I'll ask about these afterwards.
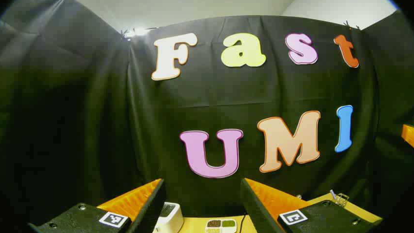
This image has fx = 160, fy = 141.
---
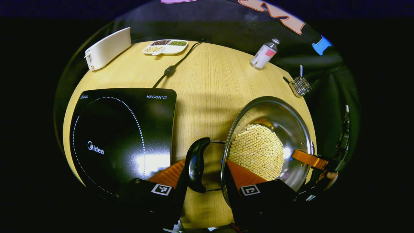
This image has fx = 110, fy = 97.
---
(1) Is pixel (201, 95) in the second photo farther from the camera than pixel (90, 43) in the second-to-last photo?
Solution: No.
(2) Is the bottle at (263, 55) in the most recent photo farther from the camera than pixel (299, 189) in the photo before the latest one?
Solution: No.
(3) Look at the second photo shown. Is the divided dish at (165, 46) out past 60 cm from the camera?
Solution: No.
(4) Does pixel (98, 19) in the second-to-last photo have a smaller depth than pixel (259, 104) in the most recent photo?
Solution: No.
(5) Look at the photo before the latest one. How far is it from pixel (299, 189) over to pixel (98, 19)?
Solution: About 149.3 cm.
